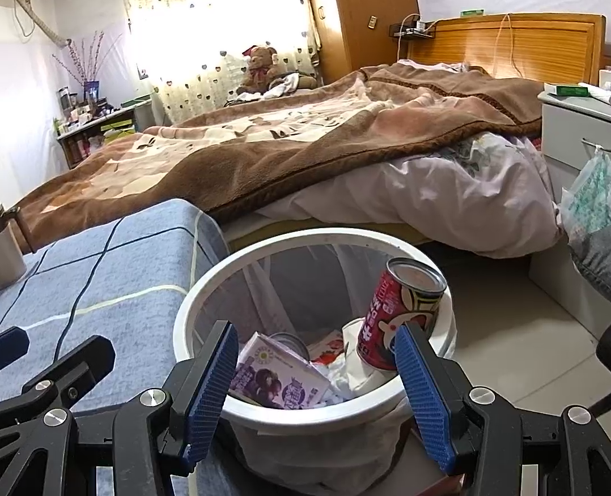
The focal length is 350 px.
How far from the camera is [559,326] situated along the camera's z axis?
0.759 m

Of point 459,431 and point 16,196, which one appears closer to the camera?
point 459,431

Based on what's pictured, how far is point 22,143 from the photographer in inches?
65.28

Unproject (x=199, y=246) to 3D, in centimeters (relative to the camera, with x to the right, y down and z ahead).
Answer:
(-15.9, -0.2, 50.8)

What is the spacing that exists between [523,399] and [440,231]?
0.449 metres

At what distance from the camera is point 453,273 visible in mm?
1058

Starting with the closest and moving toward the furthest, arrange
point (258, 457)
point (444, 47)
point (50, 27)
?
point (258, 457) < point (444, 47) < point (50, 27)

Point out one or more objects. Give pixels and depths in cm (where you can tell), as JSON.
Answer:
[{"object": "white round trash bin", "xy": [203, 292], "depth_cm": 33.6}, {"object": "purple carton", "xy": [277, 377], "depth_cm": 25.7}, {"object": "red milk can", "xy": [399, 317]}, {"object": "table", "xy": [118, 269], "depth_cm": 41.3}]

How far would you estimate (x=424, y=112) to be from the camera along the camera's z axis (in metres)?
0.856

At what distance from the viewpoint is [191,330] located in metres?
0.296

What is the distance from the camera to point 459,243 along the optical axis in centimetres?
78.7

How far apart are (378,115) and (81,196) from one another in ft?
3.164

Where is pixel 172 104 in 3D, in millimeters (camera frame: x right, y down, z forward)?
(-1100, -1171, 2543)

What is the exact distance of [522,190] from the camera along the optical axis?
2.321 feet

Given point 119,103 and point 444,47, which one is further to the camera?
point 119,103

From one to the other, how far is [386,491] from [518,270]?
0.903m

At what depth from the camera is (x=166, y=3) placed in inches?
84.42

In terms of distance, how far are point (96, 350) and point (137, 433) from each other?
9.0 cm
